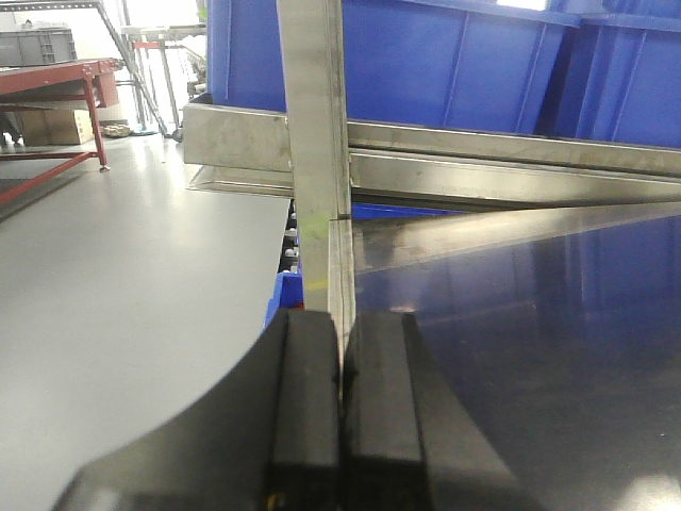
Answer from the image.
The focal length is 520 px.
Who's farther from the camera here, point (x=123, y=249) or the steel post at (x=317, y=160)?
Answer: point (x=123, y=249)
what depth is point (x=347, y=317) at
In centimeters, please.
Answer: about 42.0 centimetres
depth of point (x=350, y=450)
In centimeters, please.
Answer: about 7.3 centimetres
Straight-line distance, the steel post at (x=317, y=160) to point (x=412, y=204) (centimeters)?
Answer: about 12.6 centimetres
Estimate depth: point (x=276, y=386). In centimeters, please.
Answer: about 8.5 centimetres
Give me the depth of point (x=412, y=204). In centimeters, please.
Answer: about 61.8 centimetres
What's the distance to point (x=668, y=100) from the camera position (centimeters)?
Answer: about 64.6 centimetres
